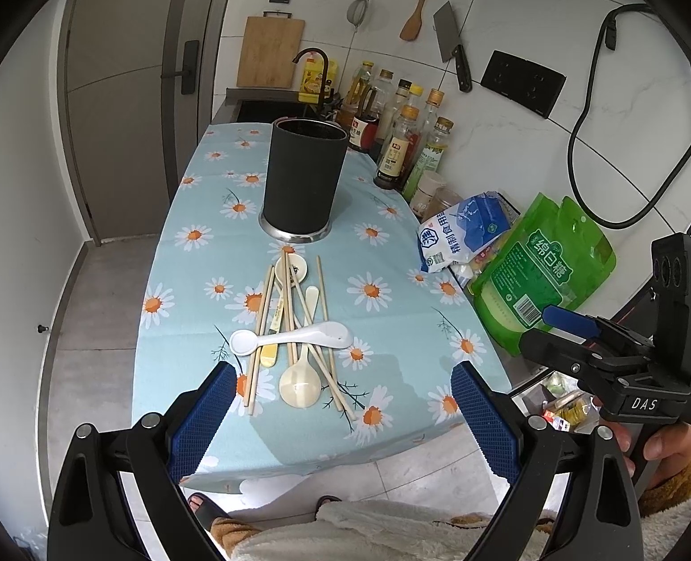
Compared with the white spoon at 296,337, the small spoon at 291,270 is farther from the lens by 7.2cm.
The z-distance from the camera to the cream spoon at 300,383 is 25.7cm.
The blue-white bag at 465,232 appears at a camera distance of 42.7cm.
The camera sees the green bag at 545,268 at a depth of 30.7cm.
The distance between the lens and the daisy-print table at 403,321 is 36.0cm.
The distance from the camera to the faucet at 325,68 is 90.5cm.
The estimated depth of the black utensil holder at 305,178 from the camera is 34.2cm.
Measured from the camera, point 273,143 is 32.6cm away.
